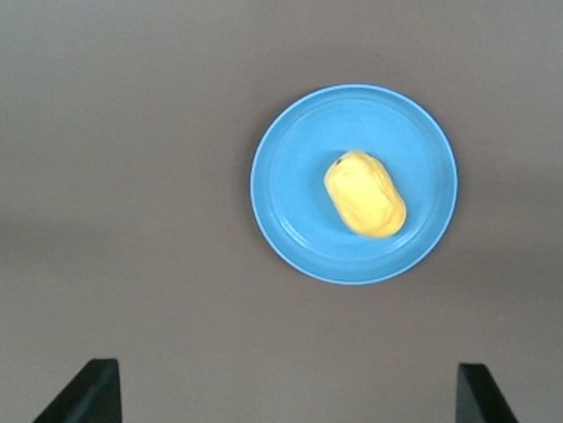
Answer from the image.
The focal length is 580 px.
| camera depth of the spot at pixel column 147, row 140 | 565 mm |
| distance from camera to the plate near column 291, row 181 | 565 mm |
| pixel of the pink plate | not in frame |
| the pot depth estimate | no pot in view |
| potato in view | yes |
